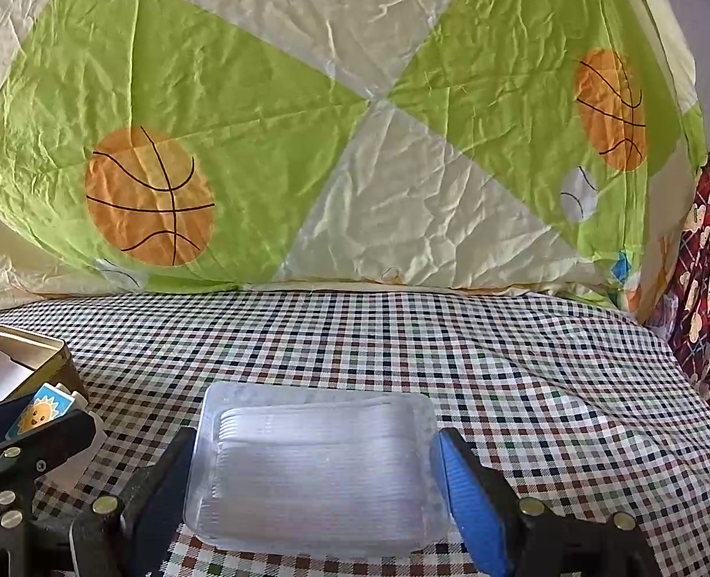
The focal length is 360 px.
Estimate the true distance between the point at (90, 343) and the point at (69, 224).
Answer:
About 15.2 cm.
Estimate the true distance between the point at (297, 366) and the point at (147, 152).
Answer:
About 26.3 cm.
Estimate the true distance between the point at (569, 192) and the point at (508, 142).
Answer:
About 9.8 cm.
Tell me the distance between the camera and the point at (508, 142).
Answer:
About 33.4 cm.
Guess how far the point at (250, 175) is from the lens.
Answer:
About 32.7 cm.
